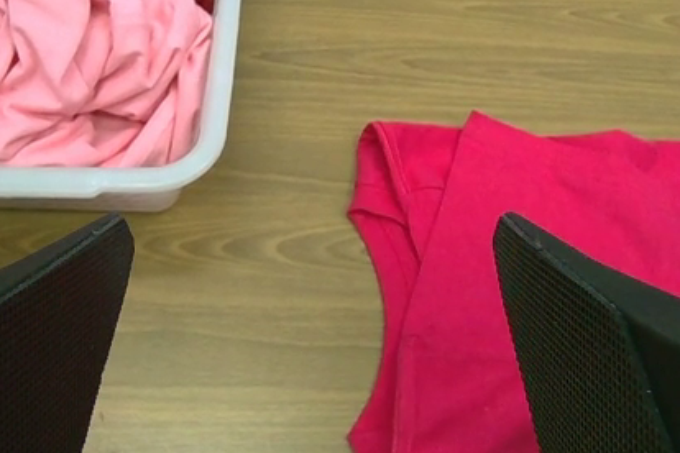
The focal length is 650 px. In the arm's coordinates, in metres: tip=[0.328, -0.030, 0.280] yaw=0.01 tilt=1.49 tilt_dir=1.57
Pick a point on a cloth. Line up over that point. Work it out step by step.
Cloth: pixel (59, 35)
Spot straight below the gripper: (272, 449)
Error right in the picture ≈ -0.128 m
Error up in the picture ≈ 0.178 m
Picture right, in the arm's axes = (cos(yaw), sin(yaw)) = (cos(0.01), sin(0.01)) = (1.000, 0.010)
Picture up, in the arm's axes = (-sin(yaw), cos(yaw)) = (-0.010, 1.000)
Move = error right × picture right + error up × picture up = -0.128 × (1.000, 0.010) + 0.178 × (-0.010, 1.000) = (-0.130, 0.177) m
Target = tip + move = (0.328, -0.030) + (-0.130, 0.177) = (0.198, 0.147) m
Distance to move = √((-0.130)² + 0.177²) = 0.220 m
Lined up already (within 0.02 m)? 0.220 ≥ 0.02, so no
